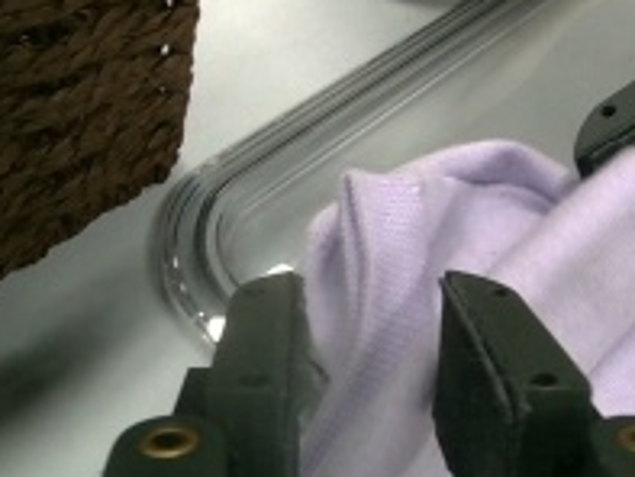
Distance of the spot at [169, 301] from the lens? 0.148 m
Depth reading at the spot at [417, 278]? 0.115 m
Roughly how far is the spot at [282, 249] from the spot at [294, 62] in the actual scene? 0.060 m
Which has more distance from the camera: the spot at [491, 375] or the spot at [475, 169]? The spot at [475, 169]
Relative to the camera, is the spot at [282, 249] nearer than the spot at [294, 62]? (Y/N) Y
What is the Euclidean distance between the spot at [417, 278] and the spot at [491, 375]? 0.039 m
